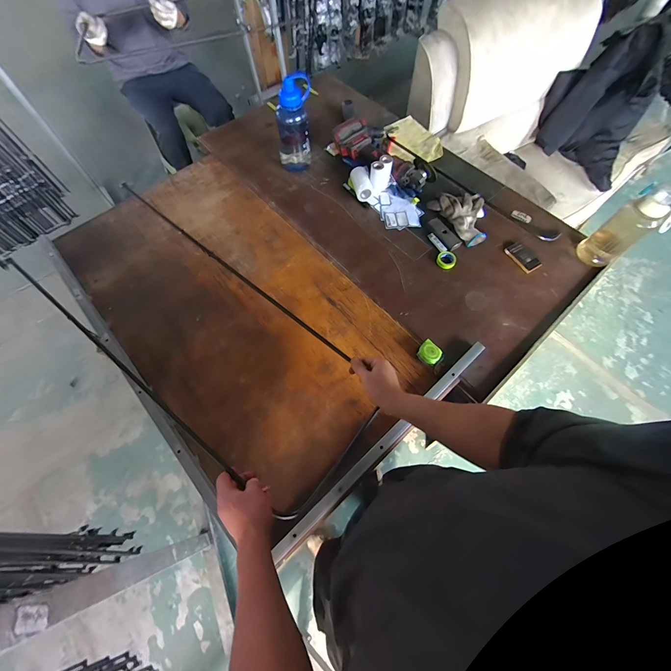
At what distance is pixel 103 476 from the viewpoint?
1356mm

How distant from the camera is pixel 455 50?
4.435ft

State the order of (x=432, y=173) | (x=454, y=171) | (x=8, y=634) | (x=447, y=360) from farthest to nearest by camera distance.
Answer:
(x=454, y=171) > (x=432, y=173) > (x=447, y=360) > (x=8, y=634)

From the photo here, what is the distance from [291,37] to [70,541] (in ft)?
8.992

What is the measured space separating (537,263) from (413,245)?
38.0cm

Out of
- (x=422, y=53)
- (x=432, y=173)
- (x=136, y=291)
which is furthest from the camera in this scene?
(x=422, y=53)

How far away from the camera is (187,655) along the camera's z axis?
111.6cm

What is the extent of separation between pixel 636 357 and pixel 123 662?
2.417 m

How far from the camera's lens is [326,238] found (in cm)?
99.8

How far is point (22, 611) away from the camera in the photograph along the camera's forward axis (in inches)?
17.08

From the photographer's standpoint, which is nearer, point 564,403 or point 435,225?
point 435,225

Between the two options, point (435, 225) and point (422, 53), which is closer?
point (435, 225)

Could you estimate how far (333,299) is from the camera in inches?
34.35

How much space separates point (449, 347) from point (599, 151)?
1665 millimetres

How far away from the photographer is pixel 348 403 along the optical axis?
2.448 feet

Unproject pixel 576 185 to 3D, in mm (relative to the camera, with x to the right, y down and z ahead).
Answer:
(1219, -759, 1491)

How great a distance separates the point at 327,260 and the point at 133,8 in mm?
1781

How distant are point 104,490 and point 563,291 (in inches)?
77.77

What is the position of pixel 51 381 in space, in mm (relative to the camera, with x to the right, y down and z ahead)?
(-1428, 233, 1479)

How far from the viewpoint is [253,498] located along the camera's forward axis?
49.9 cm

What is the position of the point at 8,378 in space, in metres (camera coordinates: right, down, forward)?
(-1.610, 0.211, 1.448)

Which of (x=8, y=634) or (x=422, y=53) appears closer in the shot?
(x=8, y=634)

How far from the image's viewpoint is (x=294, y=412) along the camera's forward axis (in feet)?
2.442
